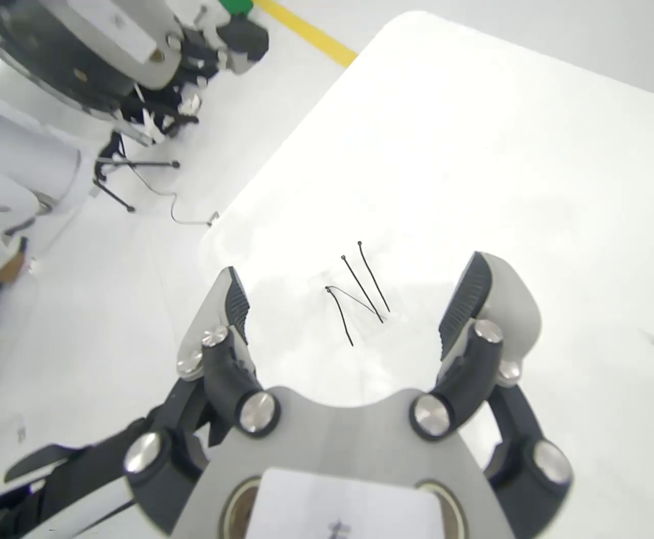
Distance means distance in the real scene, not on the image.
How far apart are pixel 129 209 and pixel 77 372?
1.39 m

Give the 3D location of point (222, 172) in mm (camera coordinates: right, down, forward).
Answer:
(-914, -585, 1671)

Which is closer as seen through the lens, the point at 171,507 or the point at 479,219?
the point at 171,507

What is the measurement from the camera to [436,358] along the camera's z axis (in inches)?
9.78

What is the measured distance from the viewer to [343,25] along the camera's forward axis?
4.673 feet

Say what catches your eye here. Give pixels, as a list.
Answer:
- zip ties (363, 289)

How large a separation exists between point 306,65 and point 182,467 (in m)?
1.96

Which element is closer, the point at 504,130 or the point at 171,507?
the point at 171,507

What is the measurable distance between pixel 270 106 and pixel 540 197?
1.81m

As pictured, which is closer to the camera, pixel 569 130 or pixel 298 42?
pixel 569 130

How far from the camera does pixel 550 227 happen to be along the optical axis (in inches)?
9.06

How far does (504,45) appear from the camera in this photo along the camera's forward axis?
0.29 meters

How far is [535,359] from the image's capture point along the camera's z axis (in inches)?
8.42

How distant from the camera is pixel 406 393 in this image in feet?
0.20

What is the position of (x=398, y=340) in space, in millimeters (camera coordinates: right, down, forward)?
(62, 105, 269)

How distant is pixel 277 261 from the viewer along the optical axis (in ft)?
1.23

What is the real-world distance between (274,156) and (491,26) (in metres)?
1.29

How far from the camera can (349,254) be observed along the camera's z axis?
0.32 m
